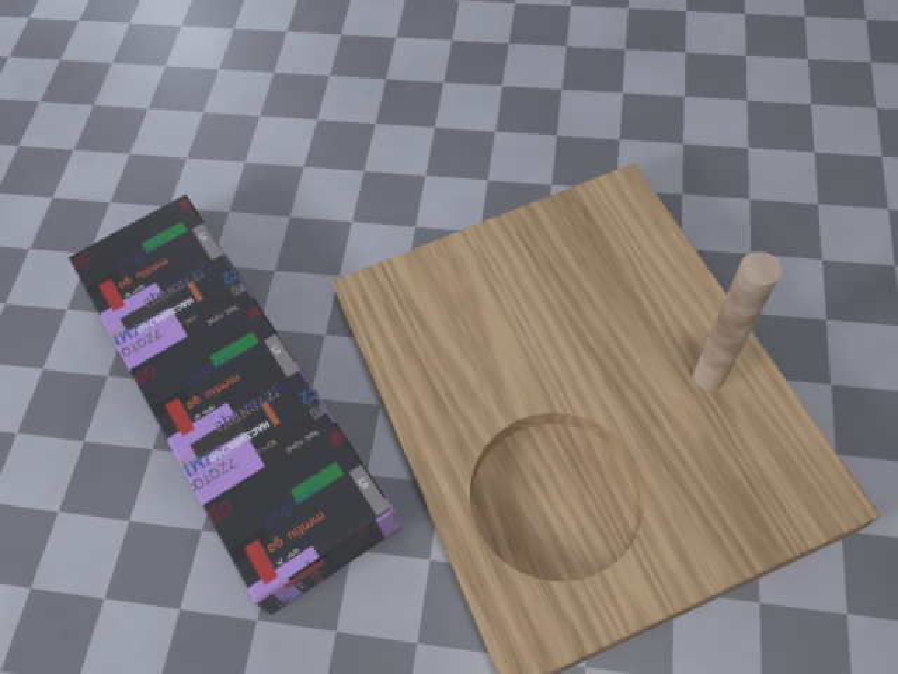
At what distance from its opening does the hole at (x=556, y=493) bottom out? 9 mm
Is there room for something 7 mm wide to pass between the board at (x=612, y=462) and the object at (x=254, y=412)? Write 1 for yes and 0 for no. 1
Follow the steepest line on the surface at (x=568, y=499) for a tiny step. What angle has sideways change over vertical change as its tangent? 90 degrees
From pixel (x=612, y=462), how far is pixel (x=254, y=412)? 118 mm
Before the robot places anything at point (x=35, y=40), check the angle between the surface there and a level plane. 0 degrees
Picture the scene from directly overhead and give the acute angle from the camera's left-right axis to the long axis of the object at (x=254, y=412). 56 degrees
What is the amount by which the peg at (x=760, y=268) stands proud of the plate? 66 mm
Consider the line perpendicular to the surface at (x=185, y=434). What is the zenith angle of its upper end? 0 degrees
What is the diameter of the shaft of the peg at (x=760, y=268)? 10 mm
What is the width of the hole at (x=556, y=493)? 54 mm
